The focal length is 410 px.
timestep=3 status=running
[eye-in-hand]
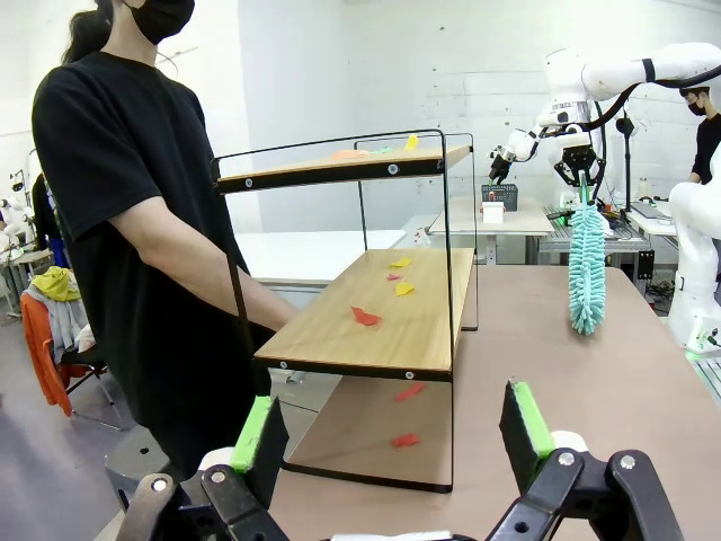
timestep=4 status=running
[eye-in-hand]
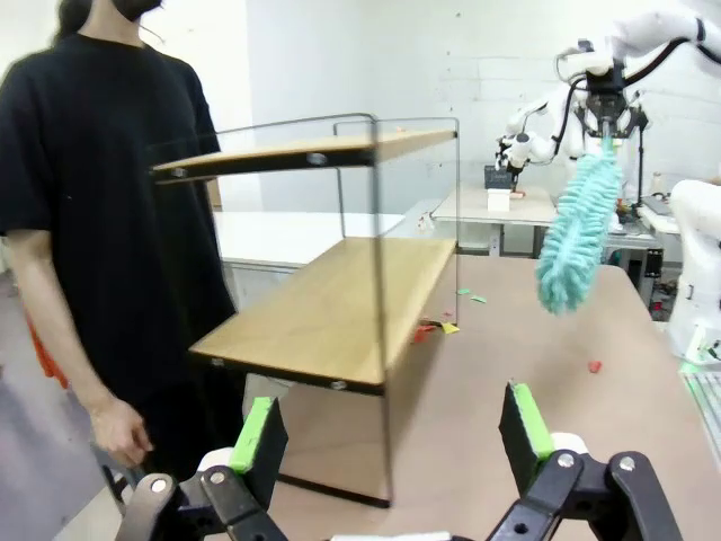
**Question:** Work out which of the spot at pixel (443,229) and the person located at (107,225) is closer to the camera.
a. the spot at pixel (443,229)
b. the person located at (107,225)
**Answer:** b

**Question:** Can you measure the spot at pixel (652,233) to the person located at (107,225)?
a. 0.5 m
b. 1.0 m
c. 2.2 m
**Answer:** c

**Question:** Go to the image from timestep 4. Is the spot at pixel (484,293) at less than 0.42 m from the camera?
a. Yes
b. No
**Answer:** b

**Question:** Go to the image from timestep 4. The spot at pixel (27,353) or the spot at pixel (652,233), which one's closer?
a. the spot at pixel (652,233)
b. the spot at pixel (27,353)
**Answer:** a

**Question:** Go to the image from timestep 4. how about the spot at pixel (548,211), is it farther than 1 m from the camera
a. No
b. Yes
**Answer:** b

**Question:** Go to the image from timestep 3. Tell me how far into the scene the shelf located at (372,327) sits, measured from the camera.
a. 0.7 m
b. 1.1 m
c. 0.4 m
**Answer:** c

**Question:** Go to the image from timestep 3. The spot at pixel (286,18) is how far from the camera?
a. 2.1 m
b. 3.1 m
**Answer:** a

